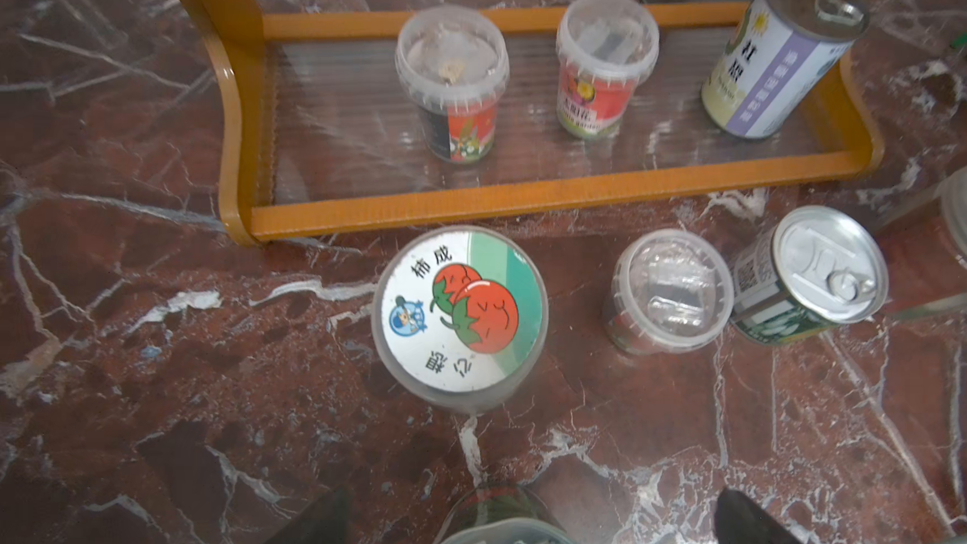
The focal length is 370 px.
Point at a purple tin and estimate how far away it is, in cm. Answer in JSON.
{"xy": [772, 60], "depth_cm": 26.2}
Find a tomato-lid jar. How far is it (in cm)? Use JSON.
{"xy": [459, 309], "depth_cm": 17.7}
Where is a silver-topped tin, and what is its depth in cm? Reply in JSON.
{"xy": [818, 267], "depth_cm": 23.7}
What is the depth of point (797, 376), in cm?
27.5
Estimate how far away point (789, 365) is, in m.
0.28
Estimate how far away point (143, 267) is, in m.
0.25
